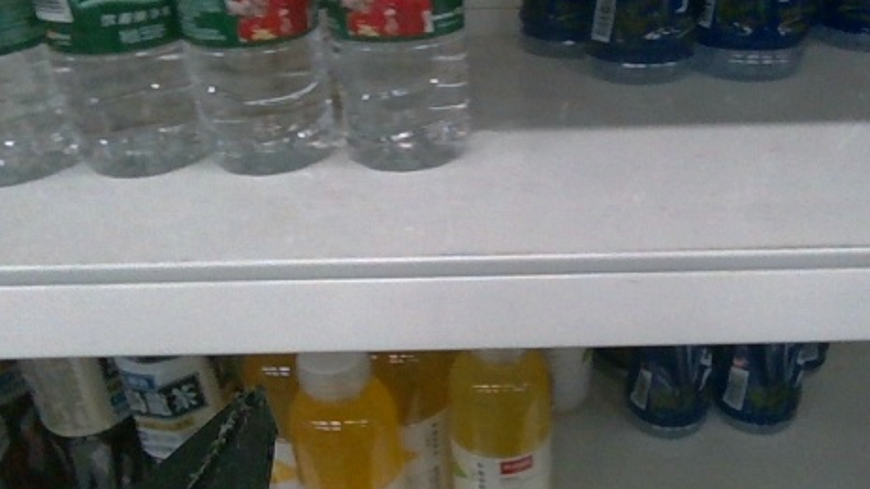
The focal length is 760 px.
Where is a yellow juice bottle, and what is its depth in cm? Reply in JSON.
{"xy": [341, 414], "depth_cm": 42.3}
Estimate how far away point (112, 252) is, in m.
0.30
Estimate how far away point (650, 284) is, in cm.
29.0
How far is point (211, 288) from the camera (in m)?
0.29
